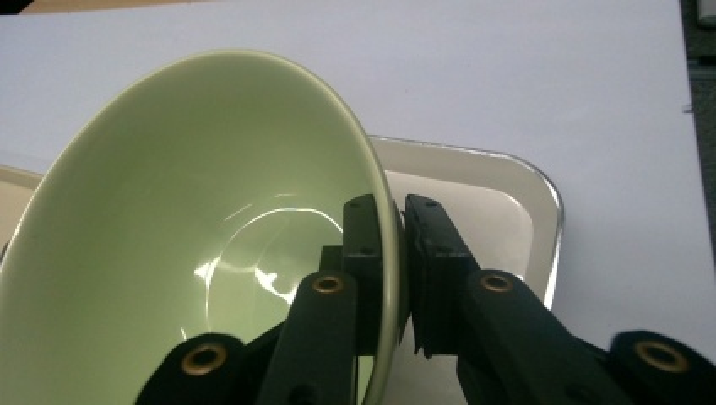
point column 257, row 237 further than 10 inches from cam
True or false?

false

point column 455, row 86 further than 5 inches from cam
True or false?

true

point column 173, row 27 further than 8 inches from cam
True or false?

true

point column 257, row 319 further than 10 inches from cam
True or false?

false

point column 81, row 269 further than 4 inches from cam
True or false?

true

